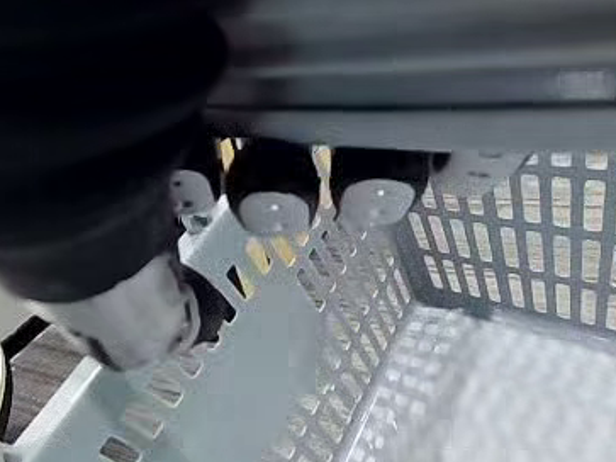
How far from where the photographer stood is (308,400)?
28.3cm

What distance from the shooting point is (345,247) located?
0.300 meters

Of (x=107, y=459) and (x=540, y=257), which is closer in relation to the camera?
(x=107, y=459)

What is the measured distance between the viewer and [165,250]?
79mm

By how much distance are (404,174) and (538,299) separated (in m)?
0.276

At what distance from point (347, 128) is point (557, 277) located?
276 millimetres

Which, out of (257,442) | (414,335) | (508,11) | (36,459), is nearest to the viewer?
(508,11)

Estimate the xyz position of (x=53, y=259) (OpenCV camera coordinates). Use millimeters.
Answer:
(-34, 4, 66)

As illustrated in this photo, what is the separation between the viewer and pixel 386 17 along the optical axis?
0.184ft

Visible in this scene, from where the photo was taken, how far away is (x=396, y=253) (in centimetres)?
34.5

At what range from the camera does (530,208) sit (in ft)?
0.918

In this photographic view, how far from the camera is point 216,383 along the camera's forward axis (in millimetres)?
216

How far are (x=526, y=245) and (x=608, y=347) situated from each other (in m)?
0.083

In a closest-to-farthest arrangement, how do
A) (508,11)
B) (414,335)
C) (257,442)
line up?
1. (508,11)
2. (257,442)
3. (414,335)

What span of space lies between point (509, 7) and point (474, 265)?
0.968 ft

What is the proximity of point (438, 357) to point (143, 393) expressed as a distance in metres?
0.221

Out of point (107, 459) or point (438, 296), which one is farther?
point (438, 296)

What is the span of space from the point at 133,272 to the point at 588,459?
29.9 centimetres

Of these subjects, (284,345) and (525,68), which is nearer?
(525,68)

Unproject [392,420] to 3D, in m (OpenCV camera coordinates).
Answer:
(0.053, 0.119, 0.327)

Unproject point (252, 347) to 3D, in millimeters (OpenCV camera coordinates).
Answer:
(-26, 54, 237)

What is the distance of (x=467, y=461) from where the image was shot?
30.2 centimetres

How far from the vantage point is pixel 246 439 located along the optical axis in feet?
0.786
